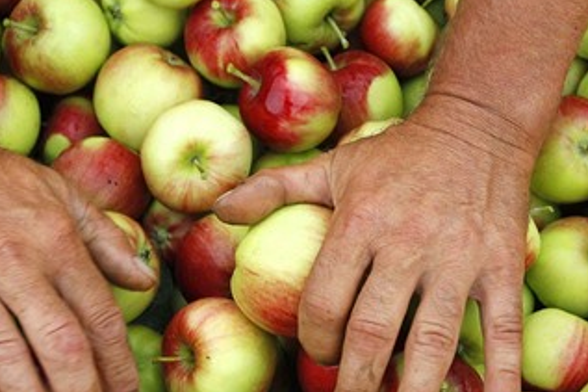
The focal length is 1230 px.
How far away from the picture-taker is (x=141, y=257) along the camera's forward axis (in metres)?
2.20

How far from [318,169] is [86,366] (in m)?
0.51

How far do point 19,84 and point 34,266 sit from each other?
2.57 feet

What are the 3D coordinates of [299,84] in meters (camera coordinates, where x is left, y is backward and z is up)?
(-0.01, -2.37, 0.21)

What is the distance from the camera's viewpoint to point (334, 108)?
2.40 m

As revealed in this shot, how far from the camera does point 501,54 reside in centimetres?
217

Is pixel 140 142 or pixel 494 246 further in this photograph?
pixel 140 142

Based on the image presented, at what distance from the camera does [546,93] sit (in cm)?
218

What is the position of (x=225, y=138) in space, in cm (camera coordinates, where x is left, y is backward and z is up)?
(13, -237, 11)

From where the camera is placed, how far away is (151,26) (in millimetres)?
2670

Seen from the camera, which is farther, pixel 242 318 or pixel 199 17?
pixel 199 17

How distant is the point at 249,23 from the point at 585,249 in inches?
31.9

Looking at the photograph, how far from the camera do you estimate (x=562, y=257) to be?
2.34 m

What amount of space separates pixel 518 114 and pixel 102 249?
76 centimetres

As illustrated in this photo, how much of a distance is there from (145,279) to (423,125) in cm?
54

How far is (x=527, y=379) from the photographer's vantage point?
7.24 feet

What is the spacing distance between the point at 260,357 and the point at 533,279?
596 millimetres

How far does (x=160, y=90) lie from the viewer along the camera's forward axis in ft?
8.31

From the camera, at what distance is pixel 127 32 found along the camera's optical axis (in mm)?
2690

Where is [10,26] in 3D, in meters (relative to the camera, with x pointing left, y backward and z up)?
(0.60, -2.61, 0.35)

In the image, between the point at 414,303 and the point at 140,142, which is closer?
the point at 414,303
